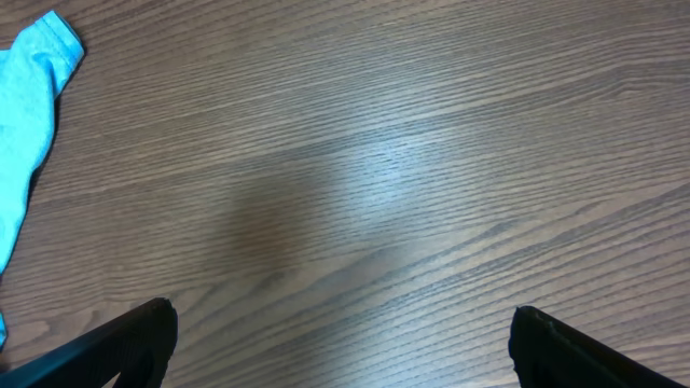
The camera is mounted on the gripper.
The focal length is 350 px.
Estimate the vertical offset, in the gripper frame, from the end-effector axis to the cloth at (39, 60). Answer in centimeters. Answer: Shift 5 centimeters up.
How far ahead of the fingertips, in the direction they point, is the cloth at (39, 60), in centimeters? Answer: 20 centimeters forward.
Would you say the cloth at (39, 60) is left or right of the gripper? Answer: Confirmed: left.
